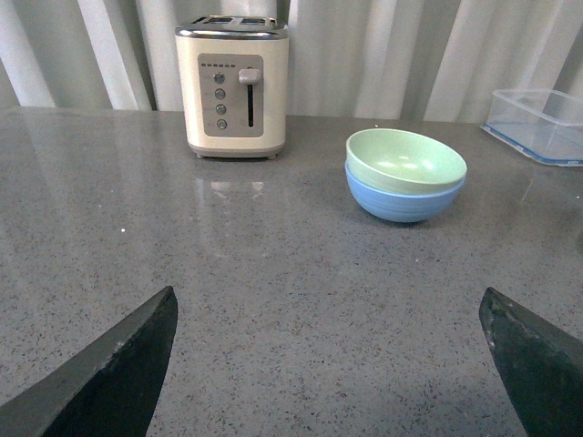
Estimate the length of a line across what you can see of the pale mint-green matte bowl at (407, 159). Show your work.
Physical size ≈ 13.6 cm
Edges: (347, 156), (466, 168)
Size in the image = √((466 − 347)² + (168 − 156)²) = 120 px
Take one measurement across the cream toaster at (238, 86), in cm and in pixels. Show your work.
Physical size ≈ 14.4 cm
Edges: (181, 86), (286, 86)
Size in the image = 286 − 181 = 105 px
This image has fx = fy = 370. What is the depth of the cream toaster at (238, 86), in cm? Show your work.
Depth = focal length × physical size / size in the image = 370 × 14.4 / 105 = 50.7 cm
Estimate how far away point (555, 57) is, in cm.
72.1
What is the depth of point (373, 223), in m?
0.427
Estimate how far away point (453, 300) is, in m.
0.327
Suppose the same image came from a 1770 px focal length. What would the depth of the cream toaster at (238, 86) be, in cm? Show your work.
Depth = focal length × physical size / size in the image = 1770 × 14.4 / 105 = 242.7 cm
